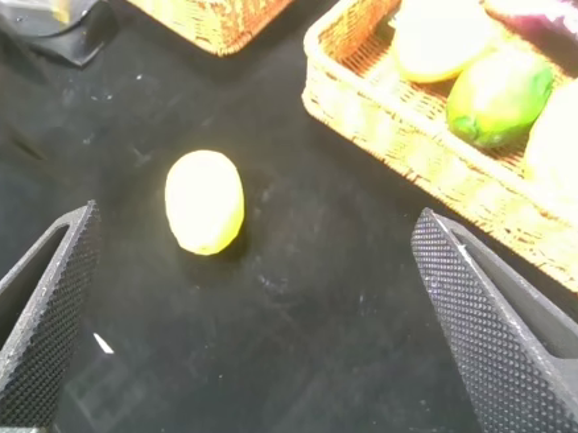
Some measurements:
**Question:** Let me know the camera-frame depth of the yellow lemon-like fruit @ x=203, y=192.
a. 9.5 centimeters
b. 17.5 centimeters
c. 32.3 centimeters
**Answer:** c

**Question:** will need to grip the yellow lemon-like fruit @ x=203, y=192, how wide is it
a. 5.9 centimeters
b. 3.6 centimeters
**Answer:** a

